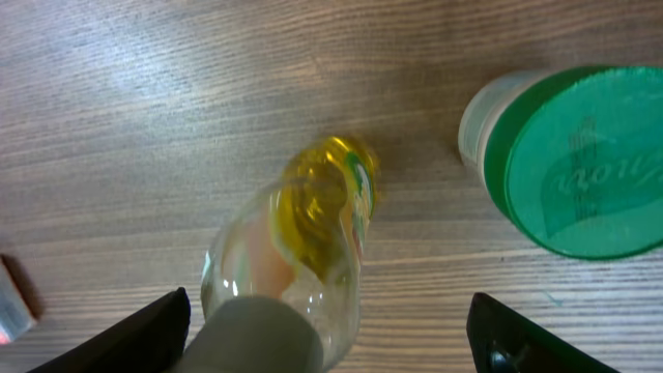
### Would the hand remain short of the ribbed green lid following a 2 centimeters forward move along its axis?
yes

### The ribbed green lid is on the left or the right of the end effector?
right

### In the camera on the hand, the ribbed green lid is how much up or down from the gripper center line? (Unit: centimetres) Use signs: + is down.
-3.4

